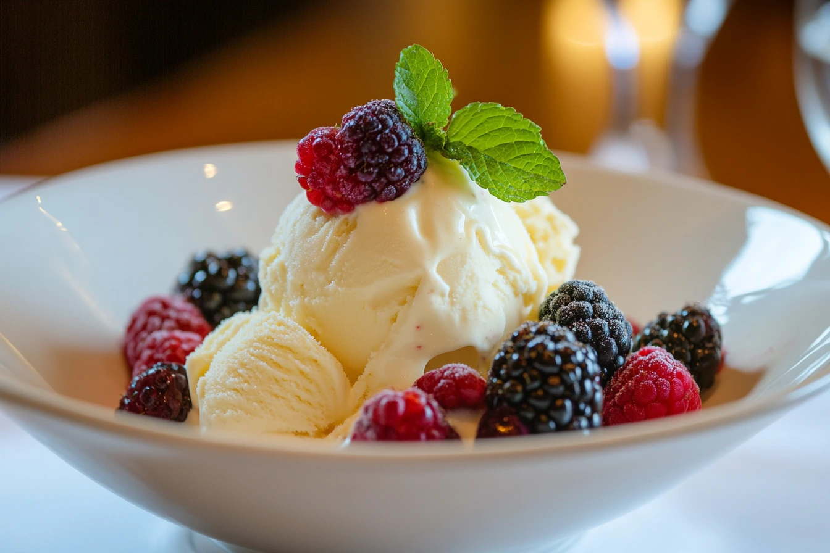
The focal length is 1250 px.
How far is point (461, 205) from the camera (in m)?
0.298
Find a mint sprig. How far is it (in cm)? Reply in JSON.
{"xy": [475, 133], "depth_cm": 29.9}
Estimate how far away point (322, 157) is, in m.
0.288
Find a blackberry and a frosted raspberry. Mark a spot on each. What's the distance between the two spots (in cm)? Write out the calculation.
Blackberry: pixel (547, 379), depth: about 24.7 cm
Frosted raspberry: pixel (402, 418), depth: about 23.8 cm
Gap in the image plane: about 2.9 cm
Depth gap = 24.7 - 23.8 = 0.9 cm
Total distance = sqrt(gap in the image plane^2 + depth gap^2) = sqrt(2.9^2 + 0.9^2) = 3.0 cm
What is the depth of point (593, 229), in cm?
37.6
